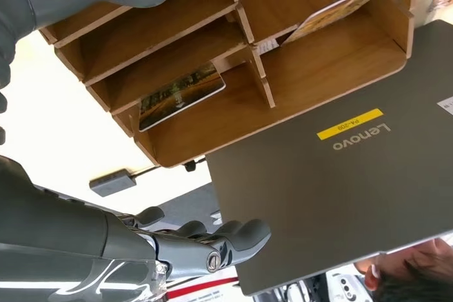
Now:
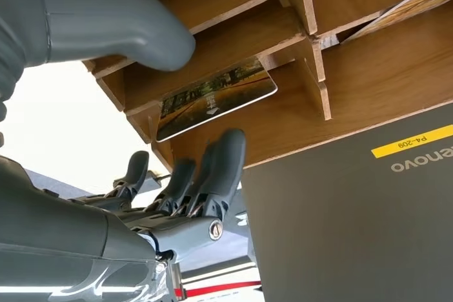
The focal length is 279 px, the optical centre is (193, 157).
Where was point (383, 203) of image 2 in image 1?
[328, 177]
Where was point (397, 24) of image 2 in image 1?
[322, 28]
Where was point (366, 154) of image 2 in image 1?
[312, 137]
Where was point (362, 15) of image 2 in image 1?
[286, 26]
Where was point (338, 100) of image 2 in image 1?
[280, 91]
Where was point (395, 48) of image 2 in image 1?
[321, 47]
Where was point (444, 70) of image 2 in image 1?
[356, 64]
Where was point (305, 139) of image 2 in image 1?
[257, 125]
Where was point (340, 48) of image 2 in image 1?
[280, 49]
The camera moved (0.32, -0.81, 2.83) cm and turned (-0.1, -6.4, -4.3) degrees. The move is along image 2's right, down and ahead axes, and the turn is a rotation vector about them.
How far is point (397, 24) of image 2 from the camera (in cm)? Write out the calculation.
In image 1: (322, 28)
Lens distortion: small
With the camera's turn undone = (322, 28) rotated by (0.1, 6.4, 4.3) degrees = (372, 31)
Parallax in x = 372 - 397 = -25 px
Pixels from centre = 372 - 193 = 179 px
Depth = (focal length × move right - pixels from centre × move ahead) / parallax = (279 × 0.32 - 179 × 2.83) / (-25) = (89.28 - 506.57) / (-25) = -417.29 / (-25) = 16.7 cm
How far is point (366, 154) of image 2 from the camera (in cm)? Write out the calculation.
In image 1: (312, 137)
Lens distortion: small
With the camera's turn undone = (312, 137) rotated by (0.1, 6.4, 4.3) degrees = (352, 146)
Parallax in x = 352 - 366 = -14 px
Pixels from centre = 352 - 193 = 159 px
Depth = (focal length × move right - pixels from centre × move ahead) / parallax = (279 × 0.32 - 159 × 2.83) / (-14) = (89.28 - 449.97) / (-14) = -360.69 / (-14) = 25.8 cm
